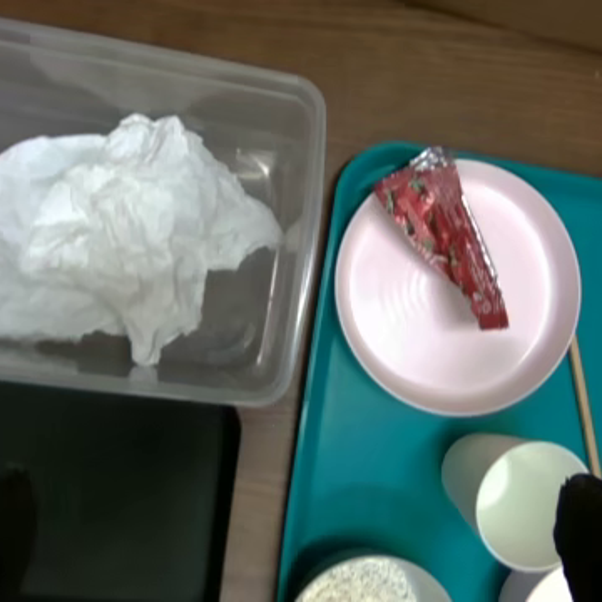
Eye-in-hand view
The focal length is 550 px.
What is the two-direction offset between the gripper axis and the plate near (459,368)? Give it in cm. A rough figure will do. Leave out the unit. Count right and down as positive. (12, 15)
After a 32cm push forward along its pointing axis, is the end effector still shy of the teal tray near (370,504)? Nope
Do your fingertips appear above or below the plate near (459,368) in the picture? Below
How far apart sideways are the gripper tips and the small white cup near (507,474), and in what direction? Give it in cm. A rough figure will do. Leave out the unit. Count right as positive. 12
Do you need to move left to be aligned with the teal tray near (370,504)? Nope
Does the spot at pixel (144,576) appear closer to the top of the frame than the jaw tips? Nope
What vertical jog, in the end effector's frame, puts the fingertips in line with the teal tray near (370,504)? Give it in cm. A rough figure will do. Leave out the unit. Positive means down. 23
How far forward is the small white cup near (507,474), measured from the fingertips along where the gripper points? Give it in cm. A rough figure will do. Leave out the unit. 18
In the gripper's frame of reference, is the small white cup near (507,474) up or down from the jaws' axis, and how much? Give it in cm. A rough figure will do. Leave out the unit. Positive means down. 16
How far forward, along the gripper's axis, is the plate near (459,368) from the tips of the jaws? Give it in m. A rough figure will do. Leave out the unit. 0.27
